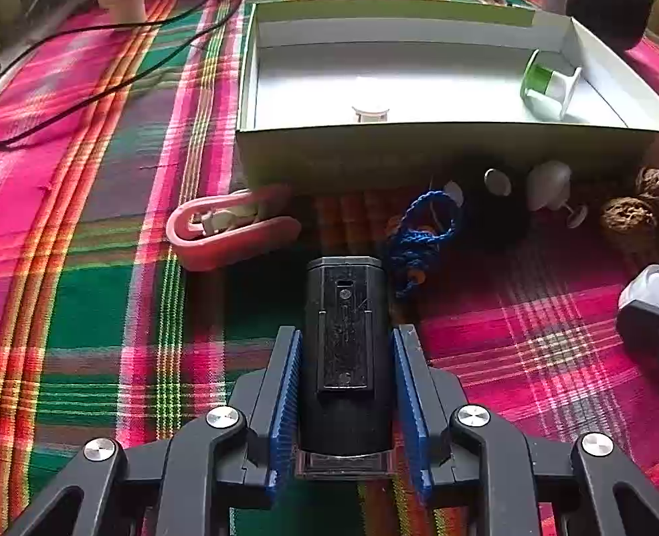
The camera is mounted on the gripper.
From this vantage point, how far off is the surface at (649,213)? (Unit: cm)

Approximately 13.8cm

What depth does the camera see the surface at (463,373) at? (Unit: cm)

Approximately 12.9cm

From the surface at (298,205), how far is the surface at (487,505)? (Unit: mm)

Approximately 135mm

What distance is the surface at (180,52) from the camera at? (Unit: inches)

Approximately 10.1in

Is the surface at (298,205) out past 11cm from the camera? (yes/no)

Yes

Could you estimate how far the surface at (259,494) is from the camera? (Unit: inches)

Approximately 2.7in

